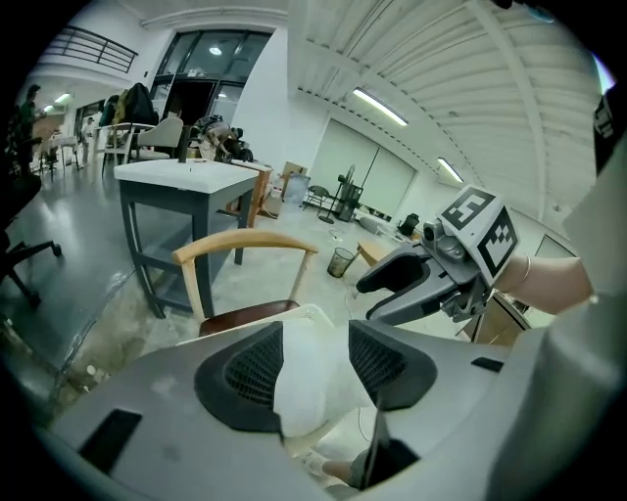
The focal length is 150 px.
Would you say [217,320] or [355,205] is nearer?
[217,320]

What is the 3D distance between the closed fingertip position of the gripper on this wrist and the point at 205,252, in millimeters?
317

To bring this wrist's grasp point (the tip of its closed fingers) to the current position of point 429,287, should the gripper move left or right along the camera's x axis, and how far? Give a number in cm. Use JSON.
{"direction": "right", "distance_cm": 10.6}

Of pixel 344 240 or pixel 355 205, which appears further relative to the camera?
pixel 355 205

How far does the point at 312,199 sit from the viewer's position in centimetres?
394.5

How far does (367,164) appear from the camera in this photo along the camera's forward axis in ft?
13.548

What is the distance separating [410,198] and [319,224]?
413.8 cm

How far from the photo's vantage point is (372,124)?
3.428m

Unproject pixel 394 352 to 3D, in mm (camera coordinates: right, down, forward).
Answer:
(41, 55, 66)

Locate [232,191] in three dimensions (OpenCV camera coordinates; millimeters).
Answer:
(-339, -240, 522)

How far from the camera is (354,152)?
151.72 inches

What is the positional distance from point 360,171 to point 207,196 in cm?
479.0

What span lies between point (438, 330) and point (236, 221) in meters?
2.447

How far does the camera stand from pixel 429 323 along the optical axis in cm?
147.8

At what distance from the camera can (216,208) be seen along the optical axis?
41.7 centimetres

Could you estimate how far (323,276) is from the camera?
5.211 feet

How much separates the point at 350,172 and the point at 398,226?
311.6 centimetres

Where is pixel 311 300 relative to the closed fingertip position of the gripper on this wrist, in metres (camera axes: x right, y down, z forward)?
(-0.063, 0.369, 1.107)

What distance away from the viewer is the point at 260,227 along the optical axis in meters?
1.988

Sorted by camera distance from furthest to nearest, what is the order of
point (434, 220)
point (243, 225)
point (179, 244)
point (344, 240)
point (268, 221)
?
point (344, 240), point (268, 221), point (243, 225), point (179, 244), point (434, 220)

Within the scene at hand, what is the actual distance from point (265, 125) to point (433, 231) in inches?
178.85

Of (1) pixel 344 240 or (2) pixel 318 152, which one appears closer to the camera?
(1) pixel 344 240

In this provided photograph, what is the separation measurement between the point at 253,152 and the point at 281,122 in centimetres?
106.7

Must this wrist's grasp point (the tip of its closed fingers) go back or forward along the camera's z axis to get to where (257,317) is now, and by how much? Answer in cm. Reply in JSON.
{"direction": "forward", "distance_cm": 35.0}

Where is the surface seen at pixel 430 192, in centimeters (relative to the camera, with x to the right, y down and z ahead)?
(452.7, -236.9, 488.7)

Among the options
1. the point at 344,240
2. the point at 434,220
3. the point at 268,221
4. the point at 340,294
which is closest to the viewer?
the point at 434,220

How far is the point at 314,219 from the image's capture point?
3.291 meters
